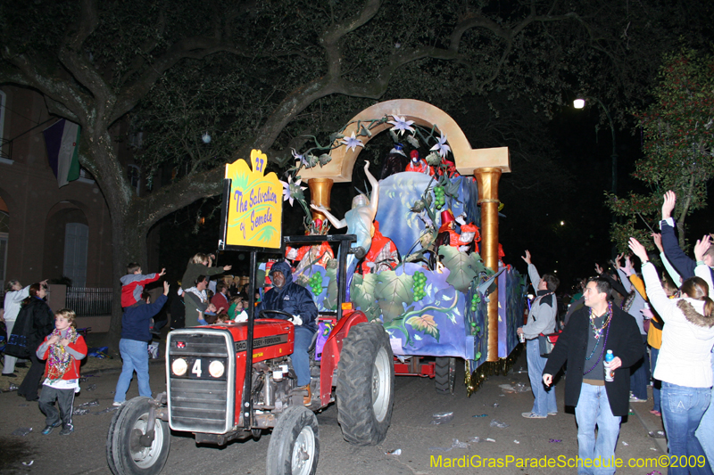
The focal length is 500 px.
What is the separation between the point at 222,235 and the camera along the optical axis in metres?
3.55

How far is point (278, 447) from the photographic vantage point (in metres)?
3.52

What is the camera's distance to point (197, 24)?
1178cm

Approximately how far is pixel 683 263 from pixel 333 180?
565cm

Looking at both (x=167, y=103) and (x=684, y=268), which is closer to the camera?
(x=684, y=268)

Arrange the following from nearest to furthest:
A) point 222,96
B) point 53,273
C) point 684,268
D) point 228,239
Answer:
1. point 228,239
2. point 684,268
3. point 222,96
4. point 53,273

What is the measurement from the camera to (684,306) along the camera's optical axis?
12.1 feet

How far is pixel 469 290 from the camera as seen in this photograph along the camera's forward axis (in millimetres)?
6312

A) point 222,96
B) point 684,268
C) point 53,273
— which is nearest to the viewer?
point 684,268

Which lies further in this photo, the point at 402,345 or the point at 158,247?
the point at 158,247

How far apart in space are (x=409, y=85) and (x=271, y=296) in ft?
28.2

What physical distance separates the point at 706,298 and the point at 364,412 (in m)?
2.82

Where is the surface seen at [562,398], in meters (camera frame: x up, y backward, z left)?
(-2.42, -7.50, -3.08)

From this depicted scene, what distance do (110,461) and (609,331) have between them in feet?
12.9

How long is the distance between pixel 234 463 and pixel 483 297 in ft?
12.8

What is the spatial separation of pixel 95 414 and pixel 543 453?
544 centimetres

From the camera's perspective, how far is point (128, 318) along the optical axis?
254 inches

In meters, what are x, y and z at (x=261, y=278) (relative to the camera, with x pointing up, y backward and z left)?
(-0.57, -6.91, 1.31)

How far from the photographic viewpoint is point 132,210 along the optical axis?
10.9 m

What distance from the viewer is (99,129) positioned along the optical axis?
10328mm

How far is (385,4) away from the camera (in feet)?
37.6

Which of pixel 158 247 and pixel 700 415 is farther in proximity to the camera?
pixel 158 247

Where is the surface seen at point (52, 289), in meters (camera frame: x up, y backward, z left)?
(-1.44, -13.91, 8.46)
